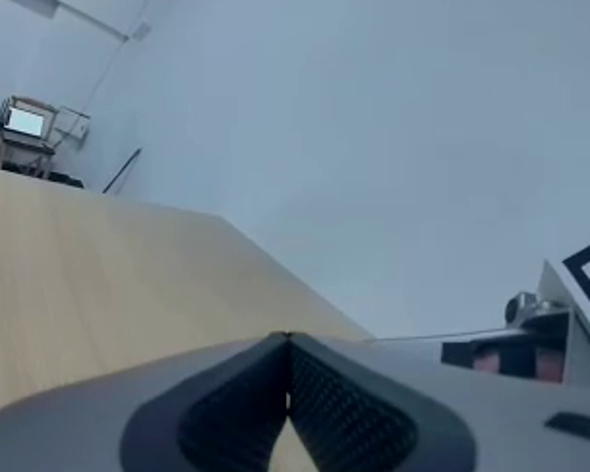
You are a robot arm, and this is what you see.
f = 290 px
### Please report the distance between the lens and the point at (347, 329). No need to be exact. Tell me briefly.
767 mm.

### Measure how far the point at (132, 163) and the point at (324, 167) are from each other. No need to be exact. Tell me briefly.
About 1364 mm.

### How far back from the lens is the point at (151, 84)? No need to be exact. Tell me briefly.
I'd estimate 1683 mm.

### Compute the depth of the point at (132, 163) in camera coordinates. No need to be exact. Tell me briefly.
Roughly 1665 mm from the viewpoint.

